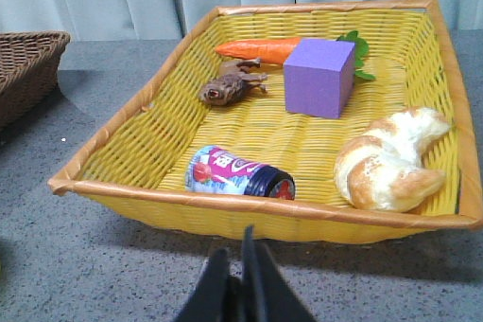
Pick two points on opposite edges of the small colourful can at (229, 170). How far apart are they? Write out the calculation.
Real span ≈ 8.2 cm
Edge pixels: (188, 167), (290, 175)
Span in pixels = sqrt((290 - 188)^2 + (175 - 167)^2) = 102 px
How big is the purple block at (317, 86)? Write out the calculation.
Real span ≈ 8.1 cm
Edge pixels: (315, 115), (321, 39)
Span in pixels = sqrt((321 - 315)^2 + (115 - 39)^2) = 76 px
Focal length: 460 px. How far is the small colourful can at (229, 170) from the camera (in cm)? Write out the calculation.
Distance = focal length * real span / span in pixels = 460 * 8.2 / 102 = 37.0 cm
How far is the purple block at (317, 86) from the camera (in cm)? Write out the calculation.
Distance = focal length * real span / span in pixels = 460 * 8.1 / 76 = 49.0 cm
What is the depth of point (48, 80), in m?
0.624
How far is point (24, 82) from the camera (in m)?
0.563
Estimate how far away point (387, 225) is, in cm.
28.2
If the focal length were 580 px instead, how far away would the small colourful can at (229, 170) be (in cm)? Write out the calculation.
Distance = focal length * real span / span in pixels = 580 * 8.2 / 102 = 46.6 cm
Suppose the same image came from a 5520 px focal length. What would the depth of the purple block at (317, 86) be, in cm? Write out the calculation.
Distance = focal length * real span / span in pixels = 5520 * 8.1 / 76 = 588.3 cm
